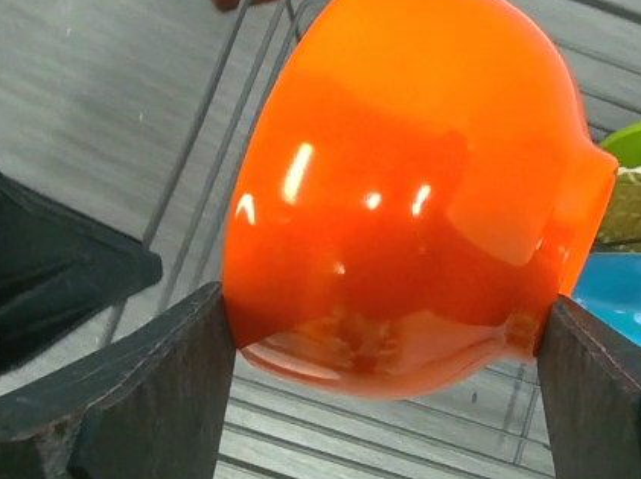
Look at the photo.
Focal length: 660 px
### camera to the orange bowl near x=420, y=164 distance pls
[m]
0.122

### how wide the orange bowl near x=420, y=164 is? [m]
0.071

